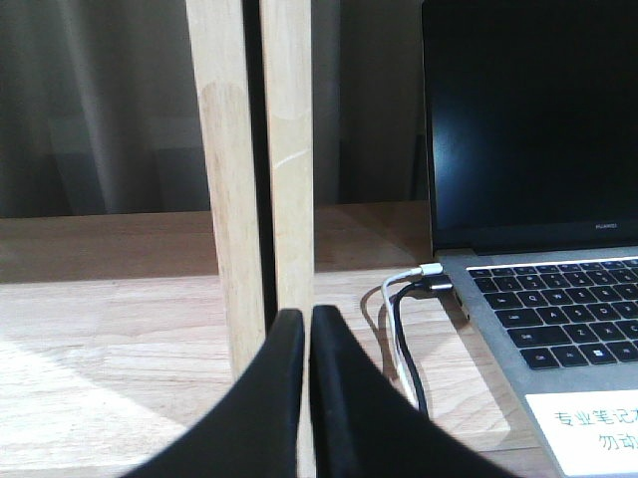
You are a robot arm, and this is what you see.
[request] The laptop located at [532, 79] - right of the hand or not?
[reply] yes
[request] left/right distance from the fingertips to the white label located at [590, 427]
Round it.
[reply] right by 6 inches
[request] In the picture from the camera on the wrist, what's the up/down difference between the white label located at [590, 427] and the gripper's direction line? Round it.
[reply] down by 5 inches
